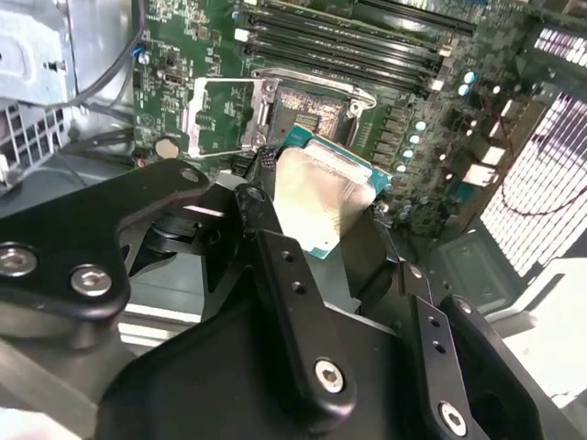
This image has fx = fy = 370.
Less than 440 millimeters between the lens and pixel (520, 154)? yes
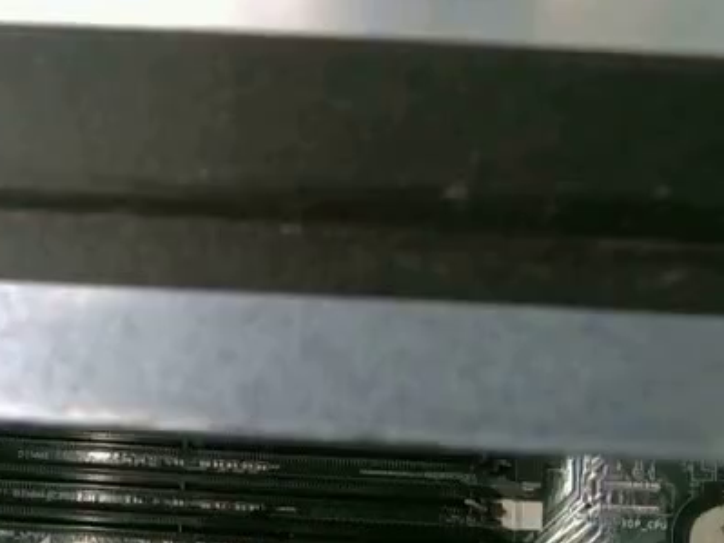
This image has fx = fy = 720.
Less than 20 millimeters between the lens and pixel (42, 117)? no
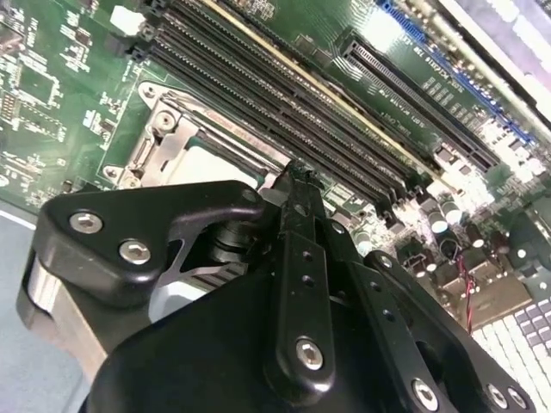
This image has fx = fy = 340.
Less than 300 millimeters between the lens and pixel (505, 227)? yes
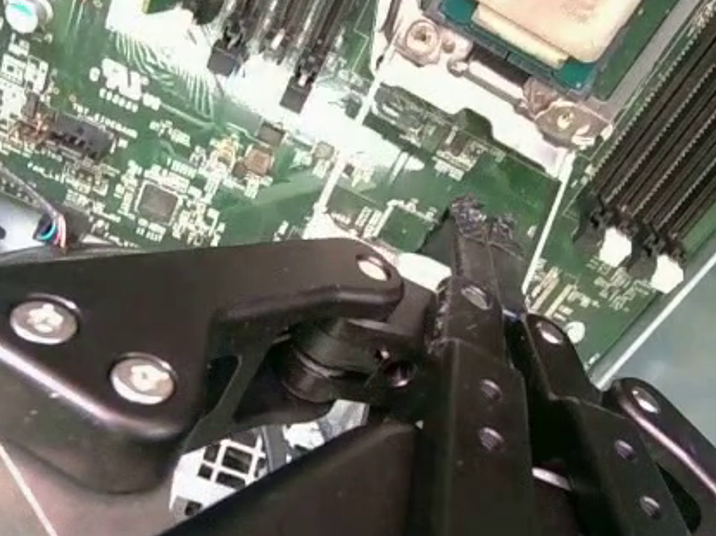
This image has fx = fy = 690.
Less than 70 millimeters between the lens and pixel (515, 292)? no
